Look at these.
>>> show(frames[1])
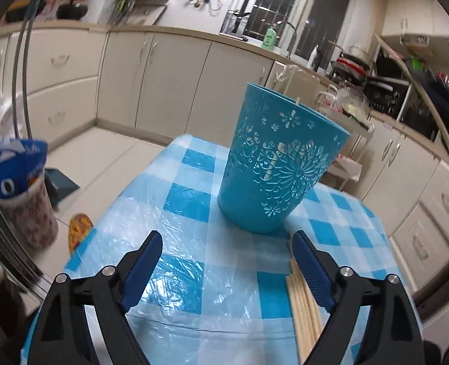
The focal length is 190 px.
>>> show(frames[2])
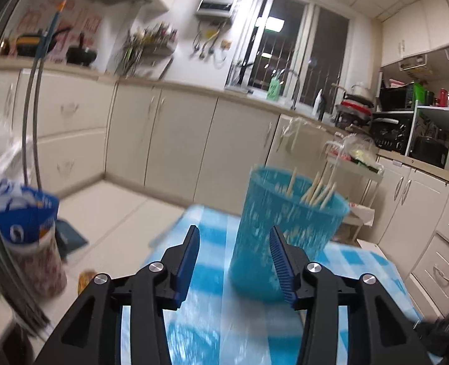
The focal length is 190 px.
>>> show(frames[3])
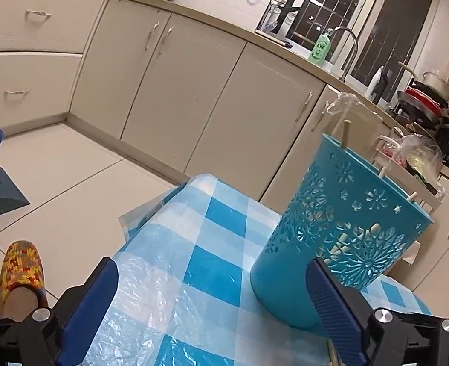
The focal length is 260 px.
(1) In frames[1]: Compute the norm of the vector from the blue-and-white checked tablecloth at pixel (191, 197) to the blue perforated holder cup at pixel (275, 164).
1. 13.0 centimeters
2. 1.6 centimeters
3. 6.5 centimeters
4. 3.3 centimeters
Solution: 1
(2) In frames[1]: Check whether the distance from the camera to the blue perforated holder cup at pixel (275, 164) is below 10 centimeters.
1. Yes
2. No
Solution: 2
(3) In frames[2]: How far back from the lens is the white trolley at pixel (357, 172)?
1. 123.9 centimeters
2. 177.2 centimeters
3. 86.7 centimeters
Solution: 3
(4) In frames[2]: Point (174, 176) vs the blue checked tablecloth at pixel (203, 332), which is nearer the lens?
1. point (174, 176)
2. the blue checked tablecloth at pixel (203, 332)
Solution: 2
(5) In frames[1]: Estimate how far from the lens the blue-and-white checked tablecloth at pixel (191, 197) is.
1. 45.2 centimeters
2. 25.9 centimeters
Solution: 2
